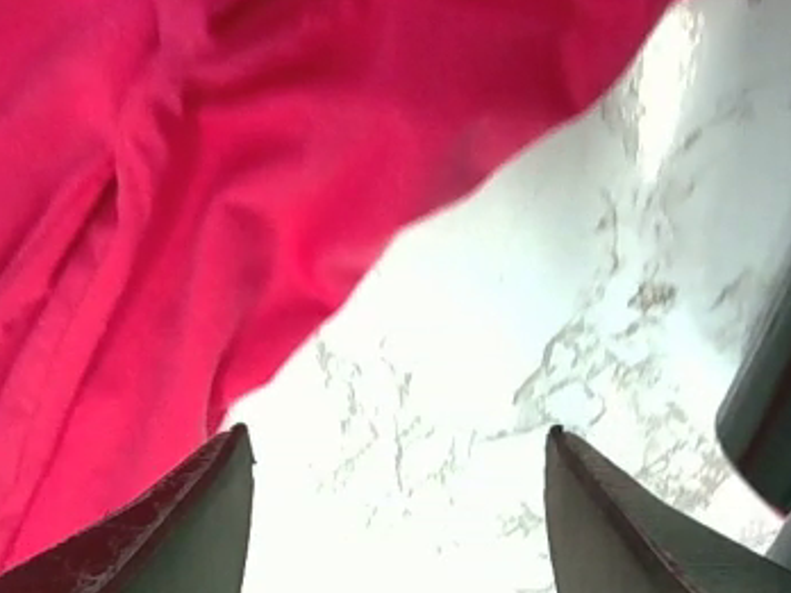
How far left or right should I steer the arm to line up with the red cloth seen at (101, 64)? Answer: 7.5 cm to the left
What is the remaining forward travel for the fingers to reach the red cloth seen at (101, 64)? Answer: 11.5 cm
